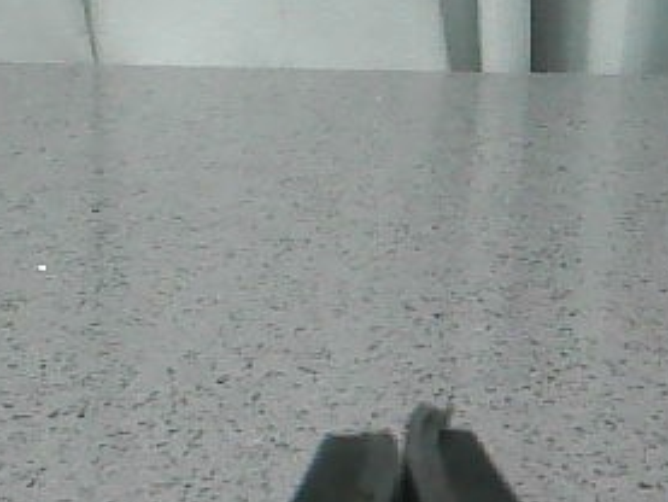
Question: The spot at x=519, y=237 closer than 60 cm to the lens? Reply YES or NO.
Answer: YES

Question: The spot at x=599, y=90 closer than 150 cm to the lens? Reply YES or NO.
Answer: YES

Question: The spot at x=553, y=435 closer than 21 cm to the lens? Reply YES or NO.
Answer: NO

